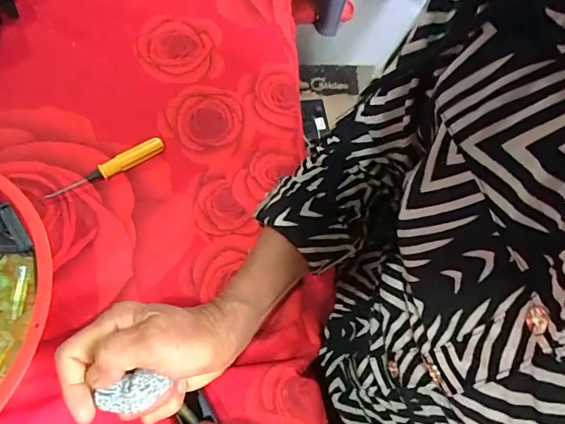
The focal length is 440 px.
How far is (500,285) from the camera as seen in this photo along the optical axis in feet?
0.748

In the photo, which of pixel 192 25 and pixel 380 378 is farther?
pixel 192 25

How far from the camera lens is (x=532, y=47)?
20.8 cm

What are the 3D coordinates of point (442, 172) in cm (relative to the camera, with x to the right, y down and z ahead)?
(9.1, -2.3, 25.7)

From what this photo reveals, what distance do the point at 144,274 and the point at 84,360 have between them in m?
0.121

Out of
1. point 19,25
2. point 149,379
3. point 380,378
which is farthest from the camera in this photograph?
point 19,25

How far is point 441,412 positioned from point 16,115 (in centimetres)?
48.8

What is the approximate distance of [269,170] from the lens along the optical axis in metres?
0.452

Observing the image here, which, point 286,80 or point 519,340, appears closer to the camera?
point 519,340

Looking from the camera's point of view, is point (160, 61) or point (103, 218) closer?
point (103, 218)

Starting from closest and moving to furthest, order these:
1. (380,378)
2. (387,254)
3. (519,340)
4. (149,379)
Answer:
(519,340) → (149,379) → (380,378) → (387,254)

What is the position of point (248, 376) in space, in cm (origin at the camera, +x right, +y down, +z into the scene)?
(-2.8, 13.2, 35.2)

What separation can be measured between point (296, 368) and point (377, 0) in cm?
117.9

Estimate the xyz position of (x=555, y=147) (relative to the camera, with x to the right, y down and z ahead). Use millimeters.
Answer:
(118, -28, 198)

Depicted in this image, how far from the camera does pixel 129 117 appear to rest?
1.557 ft

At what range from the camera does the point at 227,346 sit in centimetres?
29.4

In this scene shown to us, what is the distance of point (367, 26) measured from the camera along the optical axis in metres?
1.278

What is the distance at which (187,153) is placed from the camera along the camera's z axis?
0.454 meters

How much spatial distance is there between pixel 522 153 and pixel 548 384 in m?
0.106

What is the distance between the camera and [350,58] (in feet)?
4.333

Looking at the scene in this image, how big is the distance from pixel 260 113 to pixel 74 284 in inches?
10.05

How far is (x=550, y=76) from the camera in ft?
0.673

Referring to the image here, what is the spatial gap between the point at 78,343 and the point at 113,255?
125 mm
